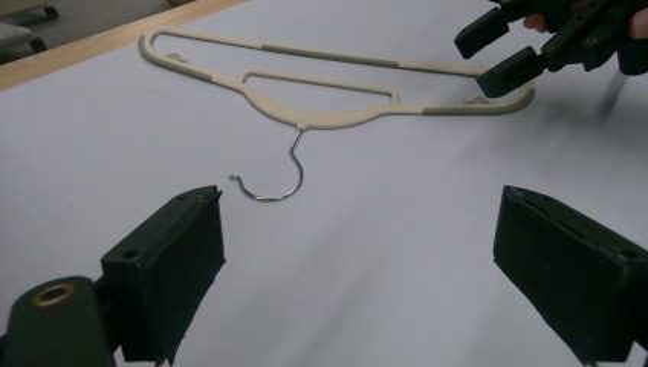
what's the real distance point (399, 28) to the hook at (268, 199)
I need it in meters. Return JSON.
Answer: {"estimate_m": 0.296}
Going by depth from the camera, is point (22, 243) the nearer one relative to point (338, 346)? Return JSON.
Answer: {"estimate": false}
Tell me the distance between the camera and the hook at (268, 199). I need it in meters. Return JSON.
Answer: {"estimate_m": 0.232}
Of point (486, 349) and point (372, 236), which is a longer way from the camera? Return JSON.
Answer: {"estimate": "point (372, 236)"}
Tell me how far into the scene point (301, 207) sits, measured from the camera. I need it in meters. Return JSON.
Answer: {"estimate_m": 0.228}
